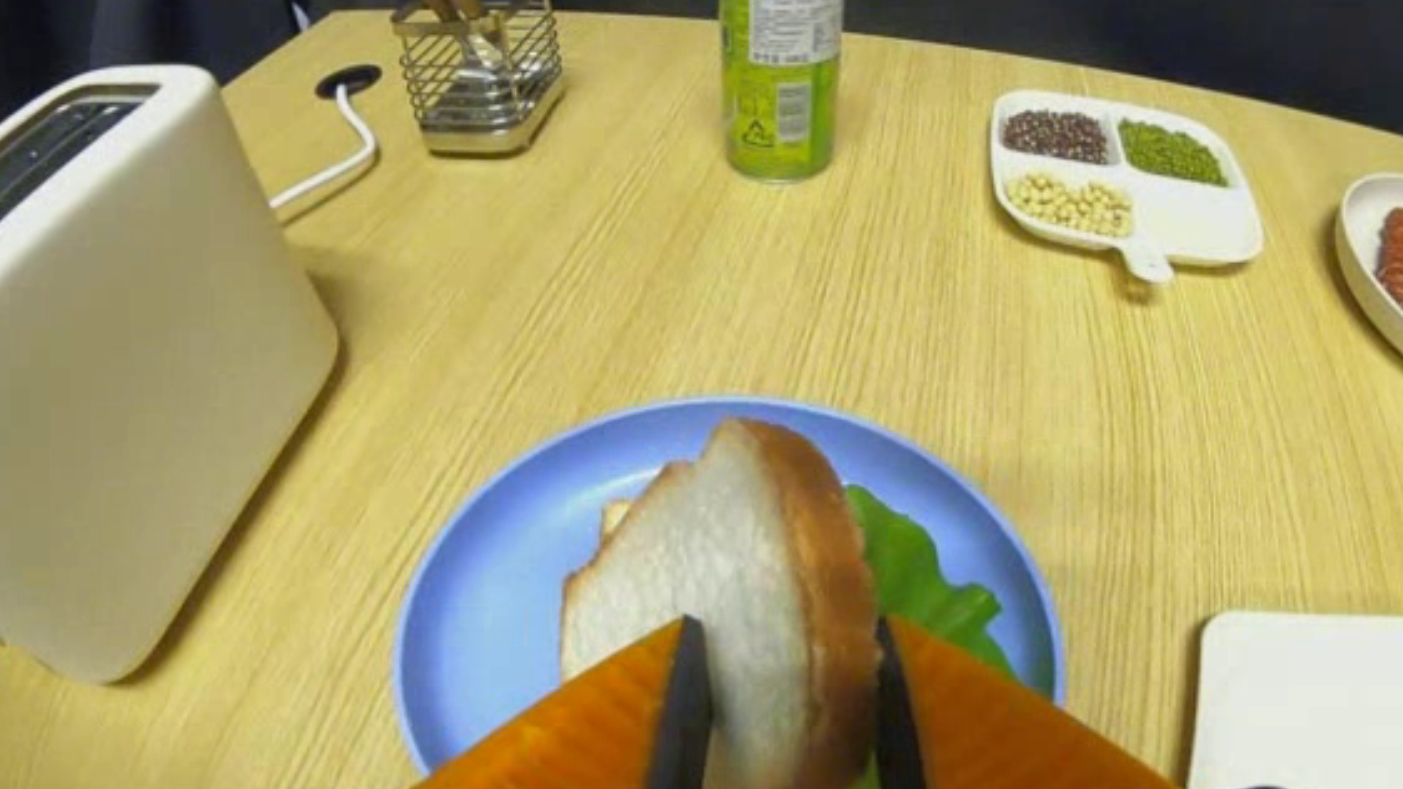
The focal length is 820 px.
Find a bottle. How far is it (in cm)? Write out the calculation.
Location: (780, 21)
Opposite edges: (717, 14), (842, 14)
Span in the image = 842 - 717 = 125 px
True span ≈ 6.2 cm
Distance = focal length × true span / span in the image = 820 × 6.2 / 125 = 40.7 cm
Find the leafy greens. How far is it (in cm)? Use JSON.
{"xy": [932, 580], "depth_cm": 24.4}
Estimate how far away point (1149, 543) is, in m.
0.28
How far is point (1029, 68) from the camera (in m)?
0.58
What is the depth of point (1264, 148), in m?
0.50
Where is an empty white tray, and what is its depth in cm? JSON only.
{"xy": [1339, 730], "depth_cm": 20.1}
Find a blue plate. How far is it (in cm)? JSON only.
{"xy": [483, 617], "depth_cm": 23.0}
